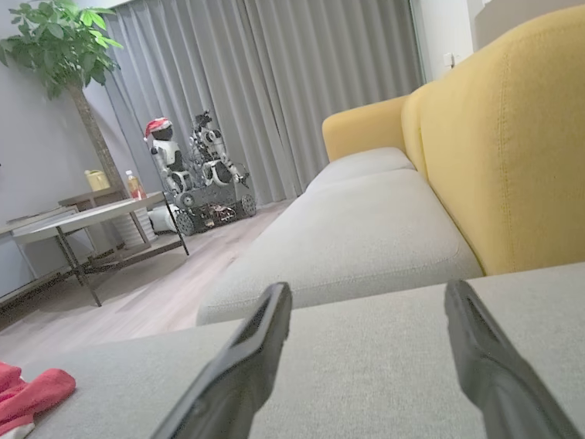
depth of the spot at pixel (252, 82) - 3.85 meters.
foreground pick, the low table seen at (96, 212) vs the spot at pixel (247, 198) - The low table seen at (96, 212).
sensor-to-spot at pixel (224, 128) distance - 4.00 meters.
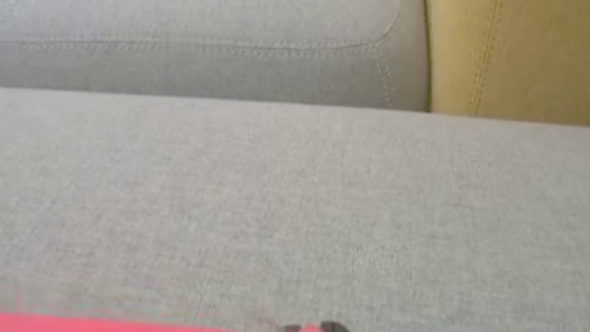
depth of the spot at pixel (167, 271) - 0.22 meters.
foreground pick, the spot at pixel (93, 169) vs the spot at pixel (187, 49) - The spot at pixel (93, 169).
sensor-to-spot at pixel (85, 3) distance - 0.55 meters.
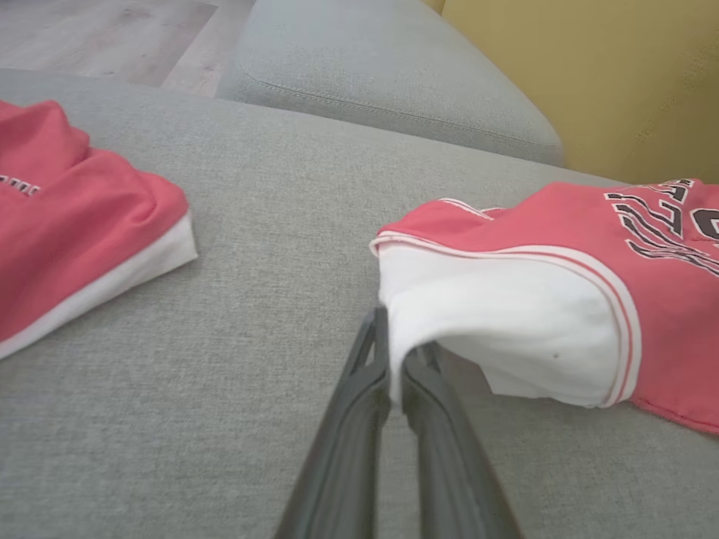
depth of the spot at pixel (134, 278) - 0.16 meters.
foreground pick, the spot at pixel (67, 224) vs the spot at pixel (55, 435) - The spot at pixel (55, 435).
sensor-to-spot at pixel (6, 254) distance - 0.13 meters.
